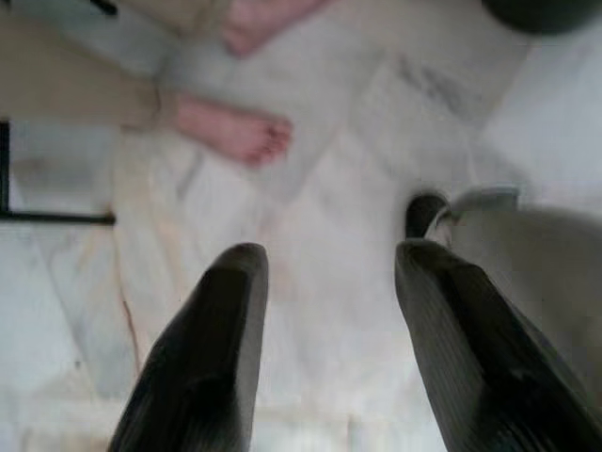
- Where in the image do you see the marble floor, and how far from the camera (in mm)? Answer 'None' if you can't see it.
- (320, 151), 652 millimeters
